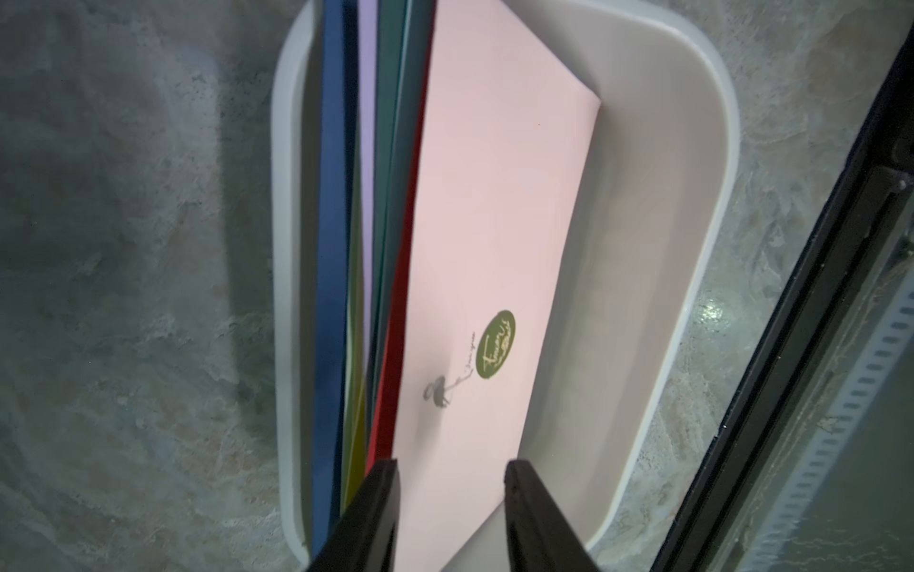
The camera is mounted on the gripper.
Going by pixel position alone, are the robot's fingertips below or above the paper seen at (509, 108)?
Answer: The robot's fingertips appear below the paper seen at (509, 108) in the 2D image.
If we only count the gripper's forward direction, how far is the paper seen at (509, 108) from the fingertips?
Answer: 6.5 centimetres ahead.
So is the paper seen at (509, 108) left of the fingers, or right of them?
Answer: That's right.
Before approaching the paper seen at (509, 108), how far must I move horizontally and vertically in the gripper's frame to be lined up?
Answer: Shift 2.0 centimetres to the right and 9.1 centimetres up.
